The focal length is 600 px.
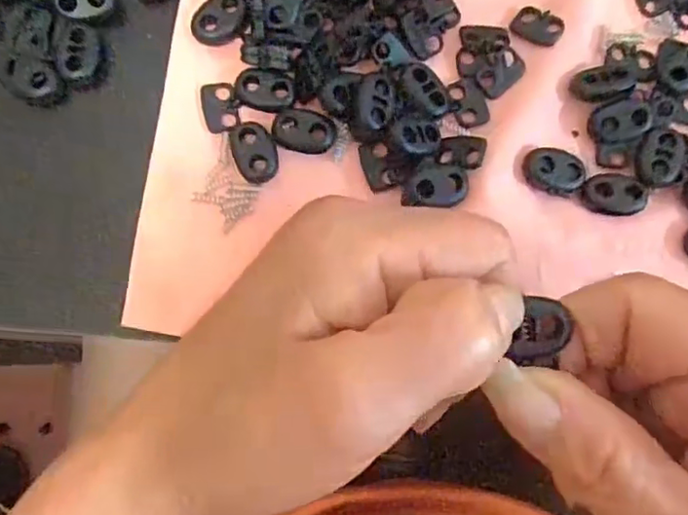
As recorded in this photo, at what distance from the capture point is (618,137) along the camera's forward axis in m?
0.211

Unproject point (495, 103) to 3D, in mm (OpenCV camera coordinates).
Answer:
(54, -55, 214)

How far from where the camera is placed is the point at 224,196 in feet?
0.679

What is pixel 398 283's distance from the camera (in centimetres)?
13.4

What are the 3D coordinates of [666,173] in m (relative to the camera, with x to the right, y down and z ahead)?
(0.112, -0.029, 0.207)

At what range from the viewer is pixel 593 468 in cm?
13.6

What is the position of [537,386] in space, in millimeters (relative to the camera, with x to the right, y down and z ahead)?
(46, 31, 142)

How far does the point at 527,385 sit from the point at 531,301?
2.0 cm

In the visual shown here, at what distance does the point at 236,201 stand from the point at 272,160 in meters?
0.019

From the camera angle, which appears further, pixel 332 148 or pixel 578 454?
pixel 332 148

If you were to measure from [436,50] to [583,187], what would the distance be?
7.2cm

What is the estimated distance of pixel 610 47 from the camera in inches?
8.62

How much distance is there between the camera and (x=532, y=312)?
0.146 meters

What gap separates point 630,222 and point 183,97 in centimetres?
16.2

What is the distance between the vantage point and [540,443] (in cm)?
14.4

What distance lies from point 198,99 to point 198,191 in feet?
0.108

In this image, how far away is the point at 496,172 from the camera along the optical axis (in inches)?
8.12

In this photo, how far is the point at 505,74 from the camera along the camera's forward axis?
21.5 cm

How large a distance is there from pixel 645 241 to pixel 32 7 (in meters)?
0.232

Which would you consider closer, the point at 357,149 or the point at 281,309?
the point at 281,309
